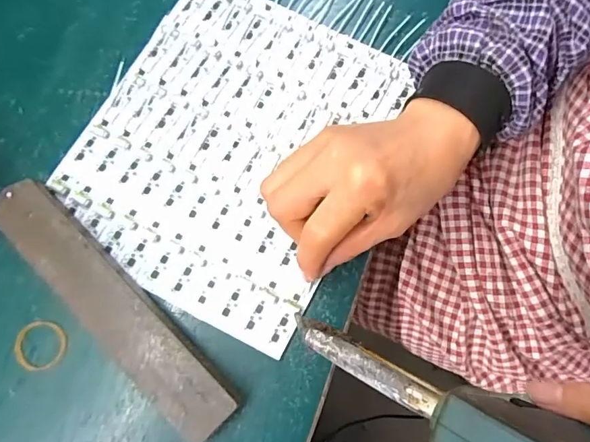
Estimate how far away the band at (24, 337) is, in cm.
26.8
